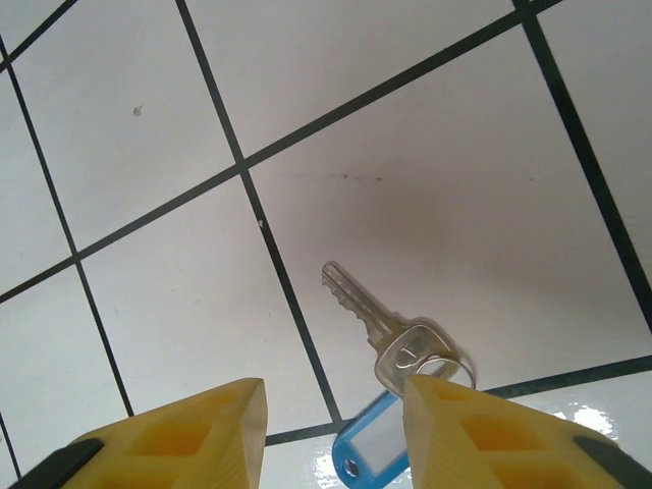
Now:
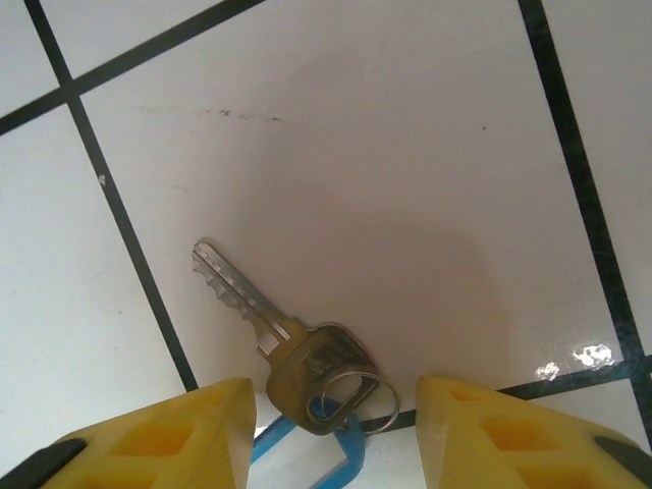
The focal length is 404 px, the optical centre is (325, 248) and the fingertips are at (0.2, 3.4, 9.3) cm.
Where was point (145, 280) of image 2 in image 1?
[287, 293]
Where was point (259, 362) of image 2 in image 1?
[369, 350]
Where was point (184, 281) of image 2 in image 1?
[316, 292]
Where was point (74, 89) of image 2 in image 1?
[245, 164]
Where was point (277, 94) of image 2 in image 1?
[380, 162]
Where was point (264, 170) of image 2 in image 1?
[372, 214]
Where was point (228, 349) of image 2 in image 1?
[346, 341]
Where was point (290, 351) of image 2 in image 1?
[391, 342]
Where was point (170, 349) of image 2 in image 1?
[304, 342]
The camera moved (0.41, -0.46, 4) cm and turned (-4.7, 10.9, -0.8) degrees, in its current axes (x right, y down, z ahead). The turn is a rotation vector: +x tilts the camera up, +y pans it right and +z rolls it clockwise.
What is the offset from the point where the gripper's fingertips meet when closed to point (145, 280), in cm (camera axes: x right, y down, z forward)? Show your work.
Same point in image 1: (287, 293)
Lens distortion: small
Corrected for the turn = (287, 293) rotated by (4.7, -10.9, 0.8) degrees = (207, 260)
Shift in x = 207 - 145 = 62 px
Pixels from centre = 207 - 325 = -118 px
Depth = (focal length * move right - pixels from centre * move ahead) / shift = (404 * 0.41 - (-118) * 4) / 62 = (165.64 - (-472)) / 62 = 637.64 / 62 = 10.3 cm
Right of the camera = (x - centre x) * depth / focal length = (145 - 325) * 10.3 / 404 = -4.6 cm
Down from the camera = (y - centre y) * depth / focal length = (280 - 248) * 10.3 / 404 = 0.8 cm
Offset = (right, down, depth) - fingertips = (-4.6, 0.8, 10.3) - (0.2, 3.4, 9.3) = (-4.8, -2.6, 1.0) cm
Between the fingers? no
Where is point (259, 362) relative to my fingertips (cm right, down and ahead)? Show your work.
Same point in image 1: (369, 350)
Lens distortion: small
Corrected for the turn = (369, 350) rotated by (4.7, -10.9, 0.8) degrees = (291, 315)
Shift in y = 315 - 362 = -47 px
Pixels from centre = 315 - 248 = 67 px
Depth = (focal length * move down - pixels from centre * move ahead) / shift = (404 * (-0.46) - 67 * 4) / (-47) = (-185.84 - 268) / (-47) = -453.84 / (-47) = 9.7 cm
Right of the camera = (x - centre x) * depth / focal length = (259 - 325) * 9.7 / 404 = -1.6 cm
Down from the camera = (y - centre y) * depth / focal length = (362 - 248) * 9.7 / 404 = 2.7 cm
Offset = (right, down, depth) - fingertips = (-1.6, 2.7, 9.7) - (0.2, 3.4, 9.3) = (-1.8, -0.7, 0.4) cm
Between the fingers? maybe
